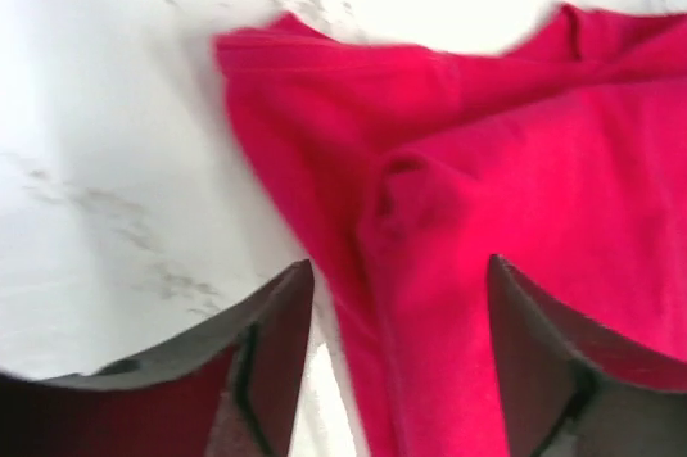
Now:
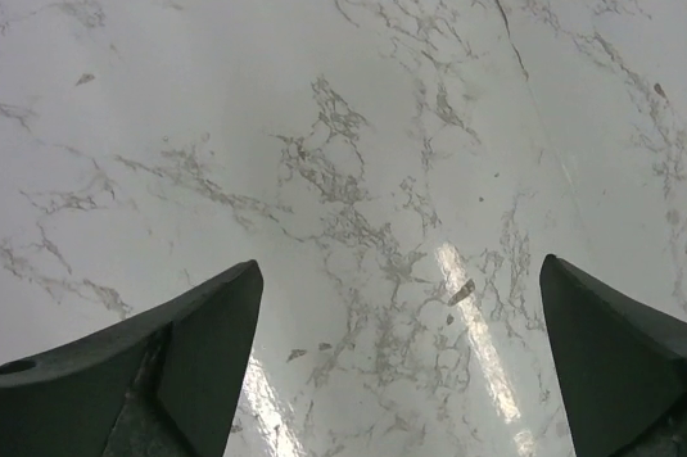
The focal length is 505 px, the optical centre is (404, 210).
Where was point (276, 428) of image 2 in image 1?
out of view
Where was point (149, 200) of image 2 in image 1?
out of view
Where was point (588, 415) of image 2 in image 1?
on the gripper
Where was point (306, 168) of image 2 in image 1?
out of view
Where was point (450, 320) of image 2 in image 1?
out of view
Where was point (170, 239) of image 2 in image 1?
out of view
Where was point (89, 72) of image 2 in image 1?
out of view
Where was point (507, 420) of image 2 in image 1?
out of view
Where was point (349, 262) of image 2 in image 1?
out of view
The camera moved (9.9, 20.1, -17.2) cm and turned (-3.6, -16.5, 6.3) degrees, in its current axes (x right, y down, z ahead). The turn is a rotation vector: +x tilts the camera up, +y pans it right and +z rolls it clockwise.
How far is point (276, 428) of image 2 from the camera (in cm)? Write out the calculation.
Same point in image 1: out of view, so can't triangulate
Estimated depth: about 34.1 cm
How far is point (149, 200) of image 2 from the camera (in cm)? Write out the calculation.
Same point in image 1: out of view, so can't triangulate
Estimated depth: about 33.0 cm
